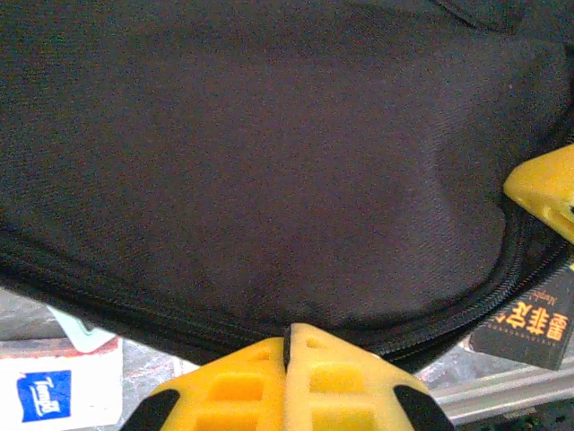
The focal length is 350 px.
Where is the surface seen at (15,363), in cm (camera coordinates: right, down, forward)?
(-16.0, 8.8, 20.9)

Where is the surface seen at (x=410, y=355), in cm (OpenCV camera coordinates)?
(4.6, 5.0, 12.7)

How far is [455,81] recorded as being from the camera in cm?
15.4

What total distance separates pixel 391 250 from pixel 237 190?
6.4 centimetres

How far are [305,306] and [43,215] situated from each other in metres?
0.095

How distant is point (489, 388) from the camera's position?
0.370 meters

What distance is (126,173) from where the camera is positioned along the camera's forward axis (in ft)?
0.416

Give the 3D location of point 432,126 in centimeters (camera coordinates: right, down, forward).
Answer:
(6.4, -3.8, 14.9)

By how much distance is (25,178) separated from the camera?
12.0 centimetres

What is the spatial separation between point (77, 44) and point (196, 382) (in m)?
0.127

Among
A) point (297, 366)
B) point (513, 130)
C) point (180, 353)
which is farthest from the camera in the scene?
point (513, 130)

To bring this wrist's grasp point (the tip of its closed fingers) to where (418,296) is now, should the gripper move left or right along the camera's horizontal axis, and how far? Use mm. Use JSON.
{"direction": "right", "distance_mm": 50}

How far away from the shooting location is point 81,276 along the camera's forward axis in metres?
0.113

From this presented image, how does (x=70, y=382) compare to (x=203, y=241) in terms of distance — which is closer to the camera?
(x=203, y=241)

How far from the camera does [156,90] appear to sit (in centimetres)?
13.4

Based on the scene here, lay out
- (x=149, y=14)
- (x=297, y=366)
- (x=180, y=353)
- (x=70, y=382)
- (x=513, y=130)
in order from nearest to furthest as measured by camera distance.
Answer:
1. (x=297, y=366)
2. (x=180, y=353)
3. (x=149, y=14)
4. (x=513, y=130)
5. (x=70, y=382)

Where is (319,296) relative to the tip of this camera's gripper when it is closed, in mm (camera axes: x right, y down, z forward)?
(12, -5, 35)

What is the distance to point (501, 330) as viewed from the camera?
1.127 feet

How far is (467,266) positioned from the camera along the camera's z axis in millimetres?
141

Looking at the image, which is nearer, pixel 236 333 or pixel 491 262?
pixel 236 333

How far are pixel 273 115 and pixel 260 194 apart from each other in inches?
1.30

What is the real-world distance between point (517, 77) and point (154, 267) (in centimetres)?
18.1

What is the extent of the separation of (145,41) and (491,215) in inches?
6.23

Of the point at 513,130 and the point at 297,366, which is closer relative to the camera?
the point at 297,366

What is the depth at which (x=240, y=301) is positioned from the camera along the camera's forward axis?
0.125 m

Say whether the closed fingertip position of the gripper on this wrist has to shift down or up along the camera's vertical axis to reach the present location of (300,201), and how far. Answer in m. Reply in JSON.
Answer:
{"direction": "up", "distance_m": 0.041}

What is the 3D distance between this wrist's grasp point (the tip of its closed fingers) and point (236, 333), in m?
0.028
